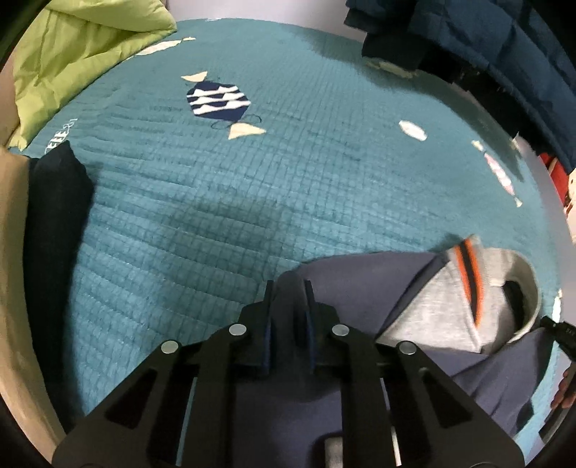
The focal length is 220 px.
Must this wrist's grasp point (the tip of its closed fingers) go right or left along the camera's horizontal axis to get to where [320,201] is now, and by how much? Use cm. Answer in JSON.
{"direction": "right", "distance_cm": 2.5}

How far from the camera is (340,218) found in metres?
0.168

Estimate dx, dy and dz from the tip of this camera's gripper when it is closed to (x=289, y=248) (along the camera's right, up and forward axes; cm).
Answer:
(0.1, 2.3, 2.1)

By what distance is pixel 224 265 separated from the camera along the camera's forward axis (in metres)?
0.139

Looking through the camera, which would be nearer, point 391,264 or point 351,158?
point 391,264

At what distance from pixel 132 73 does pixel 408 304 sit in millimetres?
487

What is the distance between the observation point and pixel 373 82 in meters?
0.293

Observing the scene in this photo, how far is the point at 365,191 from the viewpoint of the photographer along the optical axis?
184mm

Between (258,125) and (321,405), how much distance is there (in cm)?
23.3

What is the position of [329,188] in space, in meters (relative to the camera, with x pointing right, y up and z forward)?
(0.034, 0.035, 0.178)

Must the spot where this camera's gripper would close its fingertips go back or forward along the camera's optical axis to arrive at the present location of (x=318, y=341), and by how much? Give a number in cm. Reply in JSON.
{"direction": "back", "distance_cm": 5.6}

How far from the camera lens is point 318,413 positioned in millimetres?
99

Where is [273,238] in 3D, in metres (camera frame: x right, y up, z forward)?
(-0.010, -0.005, 0.153)

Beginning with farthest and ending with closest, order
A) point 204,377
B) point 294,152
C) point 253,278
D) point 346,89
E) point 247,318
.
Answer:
1. point 346,89
2. point 294,152
3. point 253,278
4. point 247,318
5. point 204,377

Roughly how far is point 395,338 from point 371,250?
6.9 cm

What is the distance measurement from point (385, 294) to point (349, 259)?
0.117ft

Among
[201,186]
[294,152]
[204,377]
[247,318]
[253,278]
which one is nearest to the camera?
[204,377]

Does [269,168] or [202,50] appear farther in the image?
[202,50]

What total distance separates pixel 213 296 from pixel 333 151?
6.38 inches

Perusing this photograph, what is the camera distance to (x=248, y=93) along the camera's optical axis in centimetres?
22.1

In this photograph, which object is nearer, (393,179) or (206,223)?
(206,223)

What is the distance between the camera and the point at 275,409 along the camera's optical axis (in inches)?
3.90

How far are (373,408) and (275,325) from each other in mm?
78

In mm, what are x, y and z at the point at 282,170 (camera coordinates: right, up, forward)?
(-5, 50, 178)

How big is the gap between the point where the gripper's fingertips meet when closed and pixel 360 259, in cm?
5.5

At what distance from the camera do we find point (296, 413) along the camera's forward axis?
99 millimetres

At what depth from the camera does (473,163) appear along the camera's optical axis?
0.850ft
